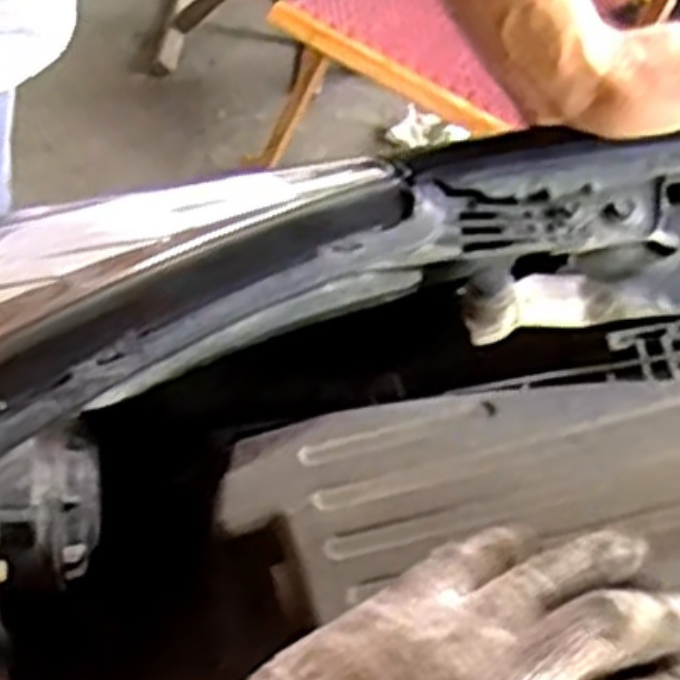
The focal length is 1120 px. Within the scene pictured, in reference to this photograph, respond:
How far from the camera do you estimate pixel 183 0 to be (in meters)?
1.70

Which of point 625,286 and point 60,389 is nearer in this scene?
point 60,389

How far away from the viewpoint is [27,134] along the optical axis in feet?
5.21

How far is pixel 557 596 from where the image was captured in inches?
16.05

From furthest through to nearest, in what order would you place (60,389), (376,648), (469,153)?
(469,153) > (60,389) > (376,648)

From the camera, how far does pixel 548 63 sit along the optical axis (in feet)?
1.65

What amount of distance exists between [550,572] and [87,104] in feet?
4.39

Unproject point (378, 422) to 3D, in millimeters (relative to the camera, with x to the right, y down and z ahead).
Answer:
(17, 37, 519)

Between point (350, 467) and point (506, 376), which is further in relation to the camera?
point (506, 376)

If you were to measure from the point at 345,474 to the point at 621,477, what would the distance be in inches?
4.65

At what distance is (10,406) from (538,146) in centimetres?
27.3

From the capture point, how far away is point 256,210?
51.6 cm

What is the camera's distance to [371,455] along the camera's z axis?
50.7cm

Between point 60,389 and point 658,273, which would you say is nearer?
point 60,389

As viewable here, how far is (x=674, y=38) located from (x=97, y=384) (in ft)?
1.00

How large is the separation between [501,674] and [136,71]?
4.488 ft

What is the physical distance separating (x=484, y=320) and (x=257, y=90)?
1288 millimetres

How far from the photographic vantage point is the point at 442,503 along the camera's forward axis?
48.8 centimetres

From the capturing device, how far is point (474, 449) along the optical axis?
0.51m

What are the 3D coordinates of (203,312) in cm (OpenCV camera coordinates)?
(-6.1, -1.2, 49.9)

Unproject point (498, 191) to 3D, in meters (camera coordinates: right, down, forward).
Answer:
(0.076, -0.072, 0.543)

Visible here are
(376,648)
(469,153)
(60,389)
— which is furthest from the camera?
(469,153)

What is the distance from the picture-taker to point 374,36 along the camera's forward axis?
1.29m
